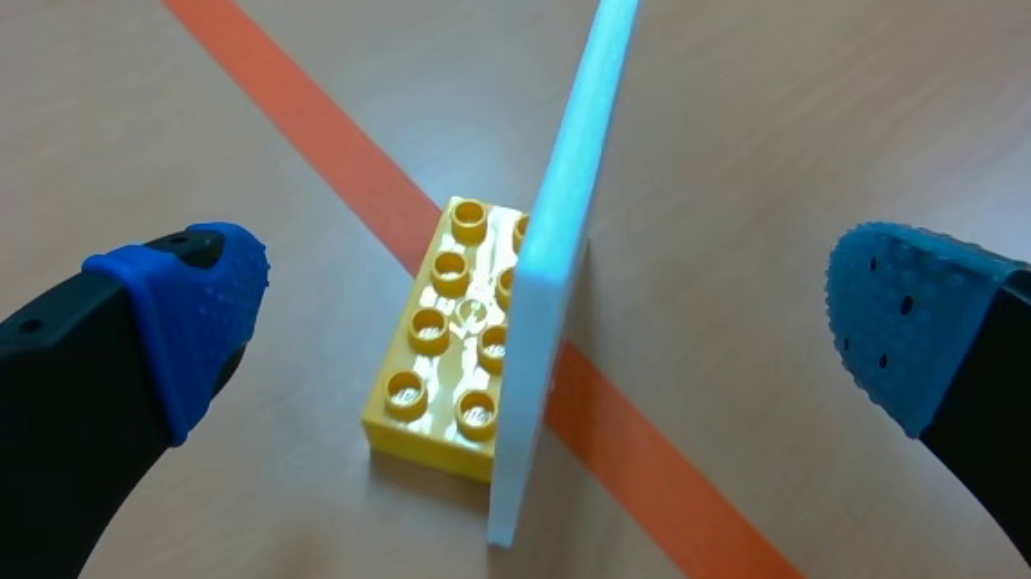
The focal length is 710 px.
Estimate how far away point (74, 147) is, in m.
0.206
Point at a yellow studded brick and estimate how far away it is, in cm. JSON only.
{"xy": [439, 358], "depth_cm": 15.9}
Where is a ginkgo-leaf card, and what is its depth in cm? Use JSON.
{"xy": [580, 193], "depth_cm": 8.4}
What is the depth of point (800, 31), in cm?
26.0
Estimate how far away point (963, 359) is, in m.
0.086
